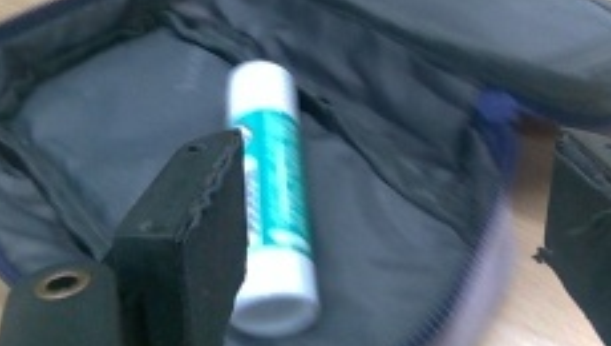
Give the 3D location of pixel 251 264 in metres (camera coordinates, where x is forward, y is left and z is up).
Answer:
(0.165, 0.015, -0.025)

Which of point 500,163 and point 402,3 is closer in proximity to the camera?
point 500,163

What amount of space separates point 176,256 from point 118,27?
0.233m

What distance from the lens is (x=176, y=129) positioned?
23.8 cm

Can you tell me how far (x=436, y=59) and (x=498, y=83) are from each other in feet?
0.079

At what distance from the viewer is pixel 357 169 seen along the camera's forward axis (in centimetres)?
20.8

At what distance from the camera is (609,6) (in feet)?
0.696

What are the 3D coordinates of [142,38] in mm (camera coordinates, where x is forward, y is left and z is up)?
(280, 78, 65)

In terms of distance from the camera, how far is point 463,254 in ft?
0.585

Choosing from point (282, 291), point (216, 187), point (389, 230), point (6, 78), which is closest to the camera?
point (216, 187)

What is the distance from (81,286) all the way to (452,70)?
142 mm

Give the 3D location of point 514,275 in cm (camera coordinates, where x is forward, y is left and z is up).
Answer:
(17.9, -6.6, -3.2)

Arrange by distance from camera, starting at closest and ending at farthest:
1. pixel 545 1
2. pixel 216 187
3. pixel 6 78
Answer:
pixel 216 187 → pixel 545 1 → pixel 6 78

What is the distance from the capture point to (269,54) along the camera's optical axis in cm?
25.2

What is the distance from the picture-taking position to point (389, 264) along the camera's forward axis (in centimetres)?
18.0

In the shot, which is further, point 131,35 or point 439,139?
point 131,35

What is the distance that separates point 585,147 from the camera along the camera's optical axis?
0.286ft

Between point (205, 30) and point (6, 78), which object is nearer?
point (6, 78)

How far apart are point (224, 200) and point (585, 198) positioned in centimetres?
5.3

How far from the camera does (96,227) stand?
213 millimetres

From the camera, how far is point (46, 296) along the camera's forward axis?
6.7 centimetres

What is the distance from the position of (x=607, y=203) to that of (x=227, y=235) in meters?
0.054

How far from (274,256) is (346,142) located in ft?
0.216
